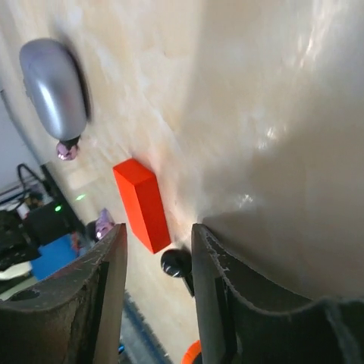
So is the grey oval pod at pixel 52,86 left of the fingers, or right of them?
Options: left | right
left
how far left-right is the red block at pixel 142,203 relative to the hand
I need it in centimetres.
1.0 cm to the left
Along the gripper's pointing direction, would the grey oval pod at pixel 52,86 lie beyond a 15 cm advance?
Options: No | Yes
No
Forward gap along the tool axis between gripper tips and the red block at pixel 142,203?
Options: 2.2 cm | 3.3 cm
2.2 cm
